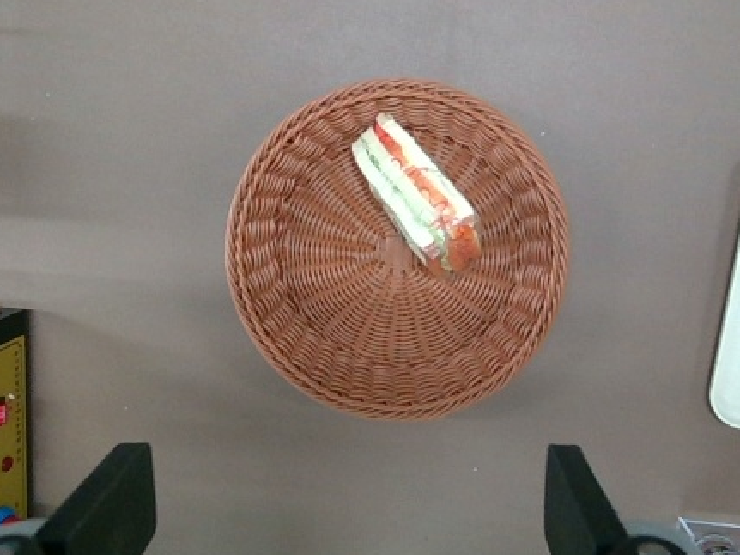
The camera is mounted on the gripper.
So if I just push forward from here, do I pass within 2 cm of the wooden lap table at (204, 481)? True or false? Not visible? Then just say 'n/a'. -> n/a
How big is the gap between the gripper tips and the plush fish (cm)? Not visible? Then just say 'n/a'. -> n/a
